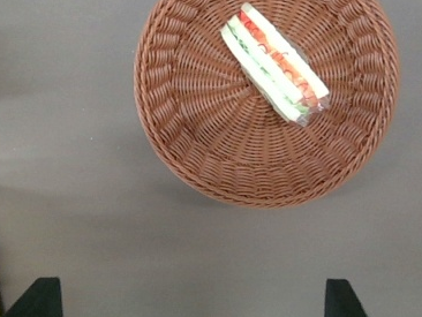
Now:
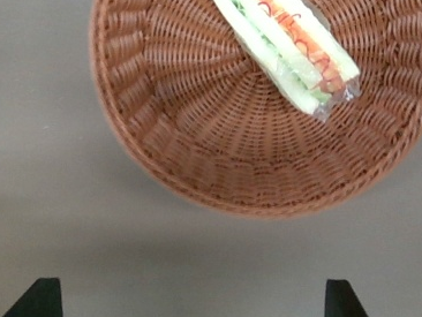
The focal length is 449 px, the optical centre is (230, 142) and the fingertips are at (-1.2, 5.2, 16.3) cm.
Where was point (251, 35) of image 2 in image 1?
[253, 66]
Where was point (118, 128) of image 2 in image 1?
[152, 137]
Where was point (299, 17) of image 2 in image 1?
[286, 54]
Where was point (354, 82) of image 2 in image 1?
[325, 98]
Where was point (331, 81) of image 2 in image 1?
[309, 98]
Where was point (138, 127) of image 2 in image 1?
[167, 136]
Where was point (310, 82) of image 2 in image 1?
[294, 99]
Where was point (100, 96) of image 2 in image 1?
[140, 112]
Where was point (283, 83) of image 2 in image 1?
[276, 100]
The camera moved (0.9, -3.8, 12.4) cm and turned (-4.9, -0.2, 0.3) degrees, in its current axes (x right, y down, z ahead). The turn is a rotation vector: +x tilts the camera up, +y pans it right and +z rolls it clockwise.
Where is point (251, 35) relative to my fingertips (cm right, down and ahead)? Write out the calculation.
Same point in image 1: (253, 66)
Lens distortion: small
Without the rotation = (253, 66) rotated by (4.9, 0.2, -0.3) degrees = (255, 26)
Disparity in y = 26 - 35 = -9 px, too small to triangulate
Depth ≈ 33.0 cm
Right of the camera = (x - centre x) * depth / focal length = (251 - 230) * 33.0 / 449 = 1.5 cm
Down from the camera = (y - centre y) * depth / focal length = (35 - 142) * 33.0 / 449 = -7.9 cm
From the fingertips = (right, down, depth) - fingertips = (1.5, -7.9, 33.0) - (-1.2, 5.2, 16.3) = (2.7, -13.1, 16.7) cm
If I closed now, would that point be between the fingertips? no
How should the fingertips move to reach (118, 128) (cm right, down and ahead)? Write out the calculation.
Same point in image 1: (152, 137)
Lens distortion: small
Without the rotation = (152, 137) rotated by (4.9, 0.2, -0.3) degrees = (153, 99)
Disparity in x = 153 - 118 = 35 px
Pixels from centre = 153 - 230 = -77 px
Depth = (focal length * move right - pixels from centre * move ahead) / disparity = (449 * 0.9 - (-77) * 12.4) / 35 = (404.1 - (-954.8)) / 35 = 1358.9 / 35 = 38.8 cm
Right of the camera = (x - centre x) * depth / focal length = (118 - 230) * 38.8 / 449 = -9.7 cm
Down from the camera = (y - centre y) * depth / focal length = (128 - 142) * 38.8 / 449 = -1.2 cm
From the fingertips = (right, down, depth) - fingertips = (-9.7, -1.2, 38.8) - (-1.2, 5.2, 16.3) = (-8.5, -6.4, 22.5) cm
If I closed now, would that point be between the fingertips? no
